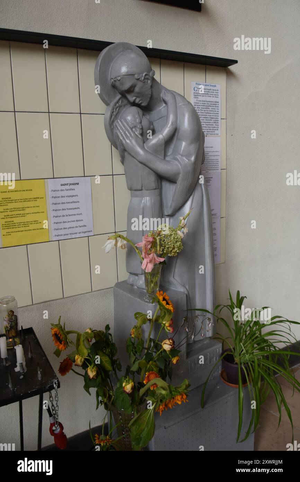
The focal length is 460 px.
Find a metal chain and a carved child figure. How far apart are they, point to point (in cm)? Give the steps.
Metal chain: at (52, 405), depth ≈ 159.5 cm
Carved child figure: at (142, 174), depth ≈ 187.1 cm
Gap in the image plane ≈ 90.3 cm
Depth gap = 187.1 − 159.5 = 27.6 cm
Straight-line distance = √(gap in the image plane² + depth gap²) = √(90.3² + 27.6²) = 94.4 cm
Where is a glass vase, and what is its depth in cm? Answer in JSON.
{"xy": [123, 428], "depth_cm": 181.0}
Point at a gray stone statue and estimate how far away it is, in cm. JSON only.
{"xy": [159, 168], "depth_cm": 184.5}
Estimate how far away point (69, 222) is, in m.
1.947
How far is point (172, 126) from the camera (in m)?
1.873
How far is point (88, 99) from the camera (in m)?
1.918
